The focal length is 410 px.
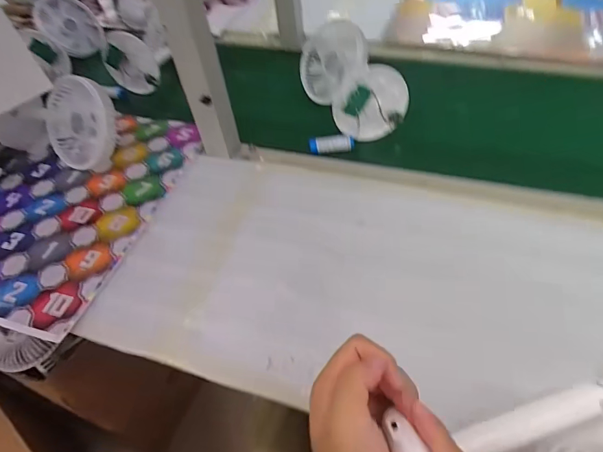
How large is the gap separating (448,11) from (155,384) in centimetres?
108.7

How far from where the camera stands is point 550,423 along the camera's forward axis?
0.838 feet

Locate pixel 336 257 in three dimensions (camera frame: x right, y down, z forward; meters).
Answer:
(0.051, 0.046, 0.601)

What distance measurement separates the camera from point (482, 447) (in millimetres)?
253

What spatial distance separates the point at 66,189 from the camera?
601 mm

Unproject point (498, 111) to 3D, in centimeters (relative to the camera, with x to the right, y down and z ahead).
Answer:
(34.1, -19.8, 71.5)

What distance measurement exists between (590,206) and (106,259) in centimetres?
64.8

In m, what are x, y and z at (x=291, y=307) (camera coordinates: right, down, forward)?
(-0.013, 0.108, 0.546)

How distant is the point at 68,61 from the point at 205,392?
34.53 inches

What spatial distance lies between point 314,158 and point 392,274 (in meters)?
0.210

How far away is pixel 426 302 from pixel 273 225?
0.845 feet

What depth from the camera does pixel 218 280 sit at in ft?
1.584

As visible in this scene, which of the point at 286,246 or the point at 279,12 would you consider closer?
the point at 286,246

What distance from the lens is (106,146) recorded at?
602mm

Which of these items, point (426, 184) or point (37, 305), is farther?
point (426, 184)

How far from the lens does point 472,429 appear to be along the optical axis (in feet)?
0.851

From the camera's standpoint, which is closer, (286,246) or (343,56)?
(286,246)

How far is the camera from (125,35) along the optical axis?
27.63 inches

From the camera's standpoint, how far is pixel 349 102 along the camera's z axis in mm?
587

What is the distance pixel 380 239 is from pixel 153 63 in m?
0.503

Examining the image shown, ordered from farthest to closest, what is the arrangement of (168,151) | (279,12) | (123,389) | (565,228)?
(123,389), (279,12), (168,151), (565,228)

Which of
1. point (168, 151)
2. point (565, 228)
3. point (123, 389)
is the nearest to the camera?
point (565, 228)

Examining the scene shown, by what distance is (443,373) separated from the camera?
58.6 centimetres
